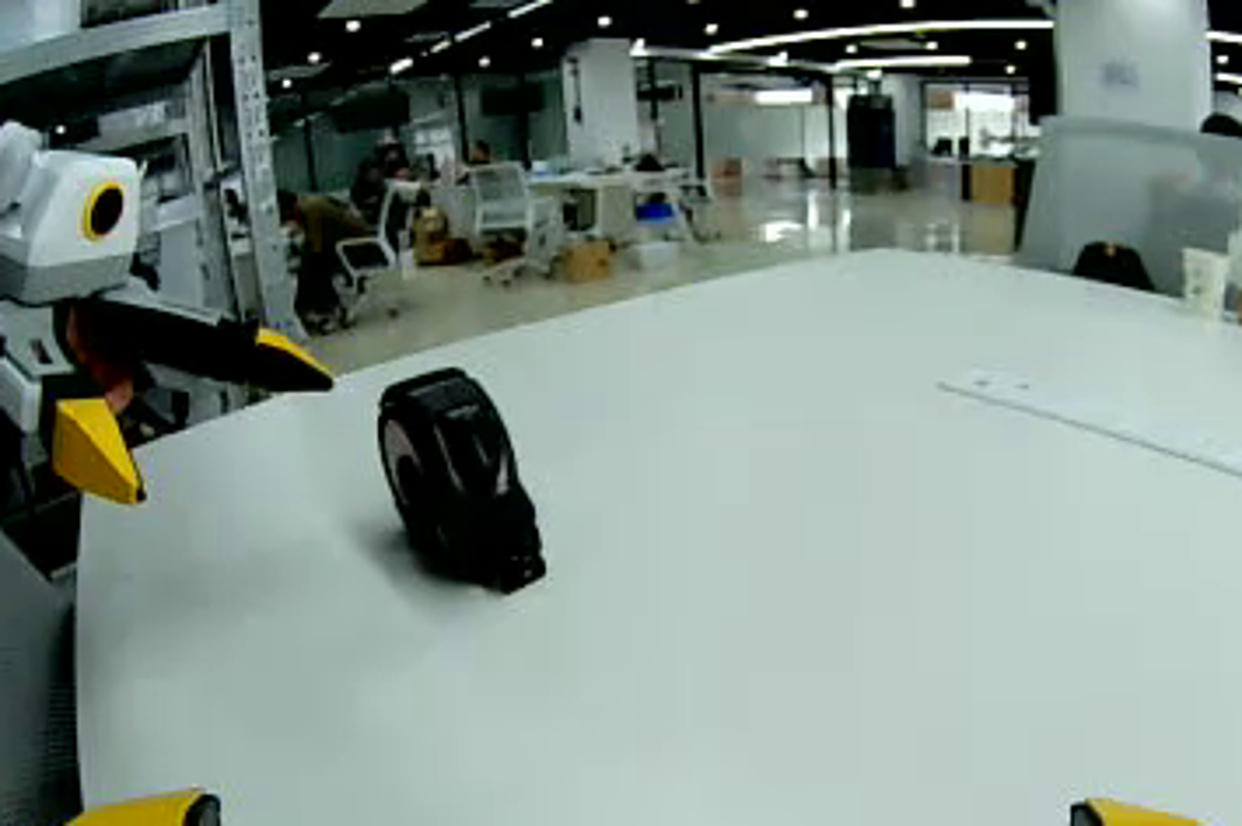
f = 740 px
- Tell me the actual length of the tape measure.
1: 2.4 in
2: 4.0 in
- 2
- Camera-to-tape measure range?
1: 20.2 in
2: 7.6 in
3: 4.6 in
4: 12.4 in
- 4
